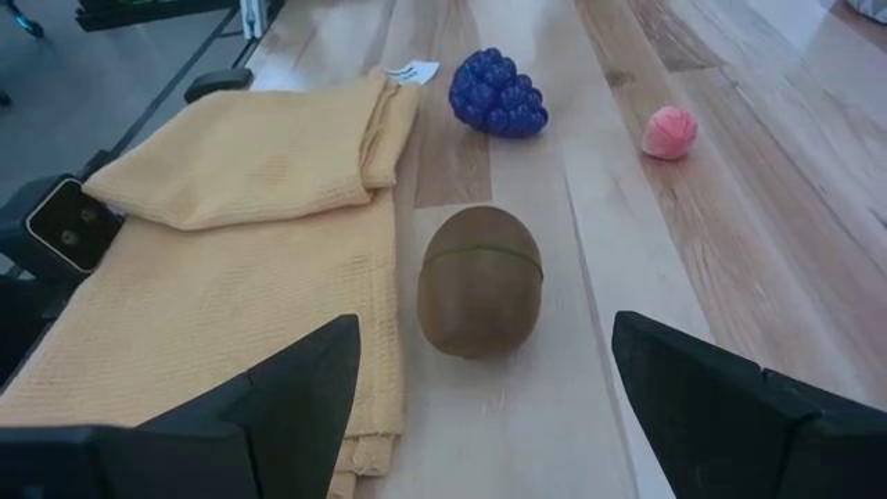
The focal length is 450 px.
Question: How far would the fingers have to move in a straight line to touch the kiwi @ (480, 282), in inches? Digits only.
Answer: 2.4

